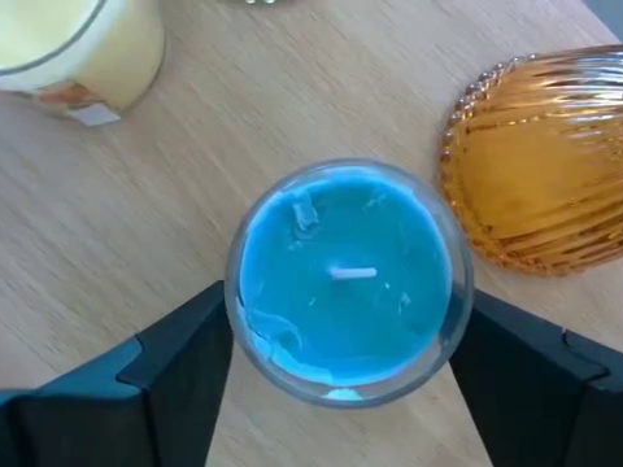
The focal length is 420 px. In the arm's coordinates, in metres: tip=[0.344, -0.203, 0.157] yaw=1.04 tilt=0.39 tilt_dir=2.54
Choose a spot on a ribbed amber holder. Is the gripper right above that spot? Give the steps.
Ribbed amber holder: at (583, 160)
Going straight down, the gripper lands at: (344, 304)
Error right in the image ~ 0.051 m
Error up in the image ~ 0.034 m
Image right, in the arm's axes = (cos(yaw), sin(yaw)) = (cos(1.04), sin(1.04)) = (0.506, 0.862)
Image up, in the arm's axes = (-sin(yaw), cos(yaw)) = (-0.862, 0.506)
Move = error right * image right + error up * image up = 0.051 * (0.506, 0.862) + 0.034 * (-0.862, 0.506) = (-0.004, 0.061) m
Target = tip + move = (0.344, -0.203) + (-0.004, 0.061) = (0.340, -0.142) m
Length of the move = sqrt((-0.004)**2 + 0.061**2) = 0.061 m
Lined up (within 0.02 m)? 0.061 >= 0.02, so no
